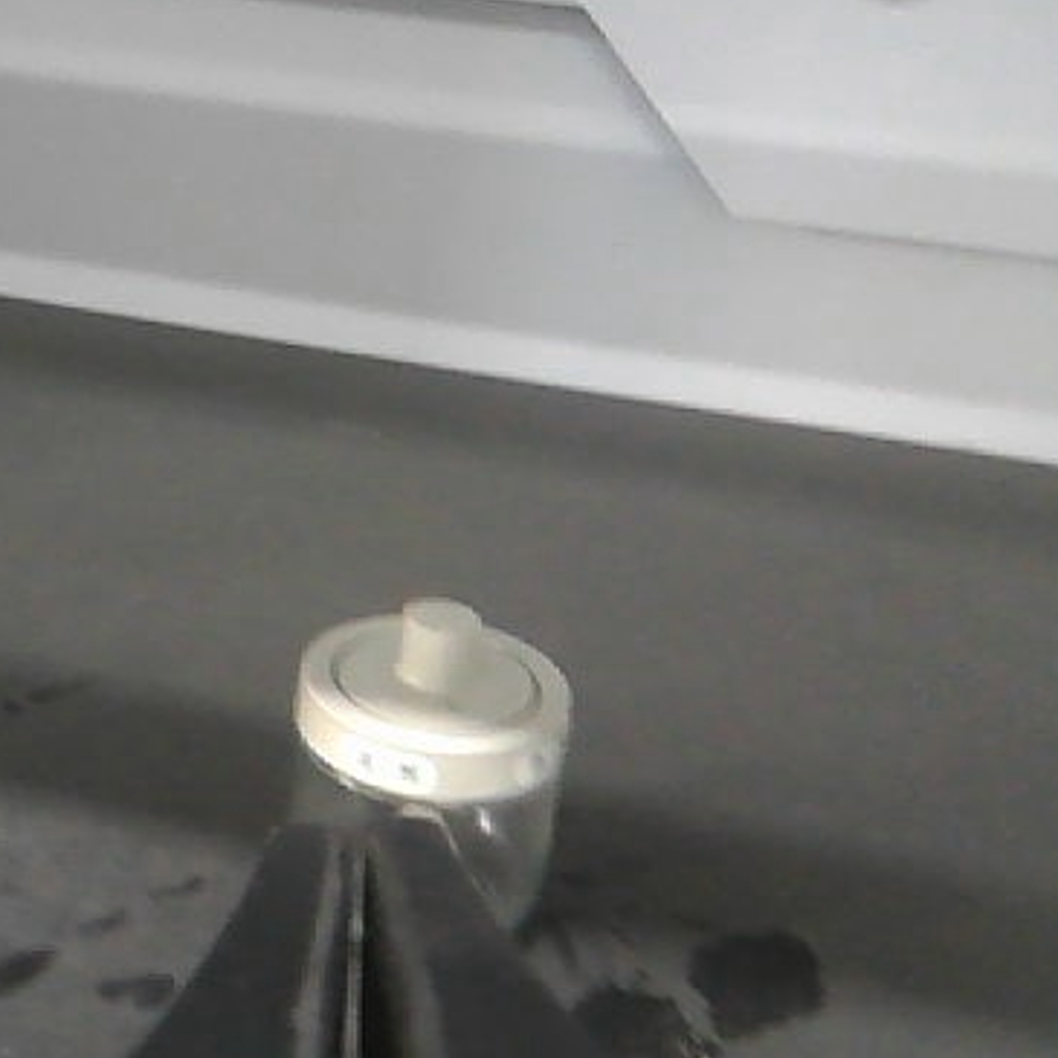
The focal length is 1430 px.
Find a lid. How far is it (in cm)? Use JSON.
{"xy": [430, 705], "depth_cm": 40.7}
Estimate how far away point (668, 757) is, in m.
0.552
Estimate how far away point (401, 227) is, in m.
0.945
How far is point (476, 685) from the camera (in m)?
0.418
